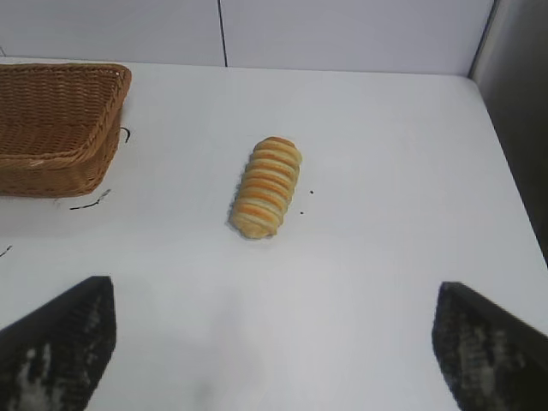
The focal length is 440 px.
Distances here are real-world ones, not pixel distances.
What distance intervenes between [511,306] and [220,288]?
260 mm

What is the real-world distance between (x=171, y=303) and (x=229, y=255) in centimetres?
6.8

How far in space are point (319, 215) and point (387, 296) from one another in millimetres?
106

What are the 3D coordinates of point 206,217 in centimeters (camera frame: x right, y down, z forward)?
(-7.1, 2.2, 44.8)

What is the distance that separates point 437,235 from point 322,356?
0.560ft

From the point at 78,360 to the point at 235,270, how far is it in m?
0.312

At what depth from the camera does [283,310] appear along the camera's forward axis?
15.21 inches

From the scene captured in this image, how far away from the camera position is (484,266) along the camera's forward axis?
418 mm

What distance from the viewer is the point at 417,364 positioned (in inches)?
14.08

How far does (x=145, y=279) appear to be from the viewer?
15.91 inches

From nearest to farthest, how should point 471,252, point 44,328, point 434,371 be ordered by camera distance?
point 44,328 → point 434,371 → point 471,252

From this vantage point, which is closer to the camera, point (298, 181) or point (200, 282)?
point (200, 282)

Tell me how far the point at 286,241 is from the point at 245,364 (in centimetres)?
12.2

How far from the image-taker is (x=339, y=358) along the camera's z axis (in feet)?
1.185

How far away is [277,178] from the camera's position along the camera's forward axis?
1.476ft

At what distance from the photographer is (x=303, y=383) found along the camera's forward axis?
350mm

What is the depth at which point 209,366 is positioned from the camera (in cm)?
35.6

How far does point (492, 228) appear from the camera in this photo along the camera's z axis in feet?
1.457

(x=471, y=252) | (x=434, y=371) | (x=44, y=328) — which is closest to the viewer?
(x=44, y=328)

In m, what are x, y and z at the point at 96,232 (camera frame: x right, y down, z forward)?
(-0.178, 0.036, 0.435)

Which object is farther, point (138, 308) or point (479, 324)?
point (138, 308)

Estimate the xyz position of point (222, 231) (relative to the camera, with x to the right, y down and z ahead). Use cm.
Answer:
(-5.4, 3.6, 43.7)
